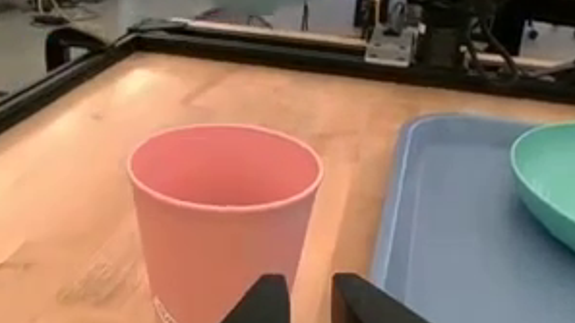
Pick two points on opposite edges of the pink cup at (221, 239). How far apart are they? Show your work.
Real span ≈ 6.8 cm
Edge pixels: (143, 254), (307, 224)
Span in the image = √((307 - 143)² + (254 - 224)²) = 167 px
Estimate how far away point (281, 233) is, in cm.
24.4
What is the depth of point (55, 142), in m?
0.518
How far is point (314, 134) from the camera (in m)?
0.567
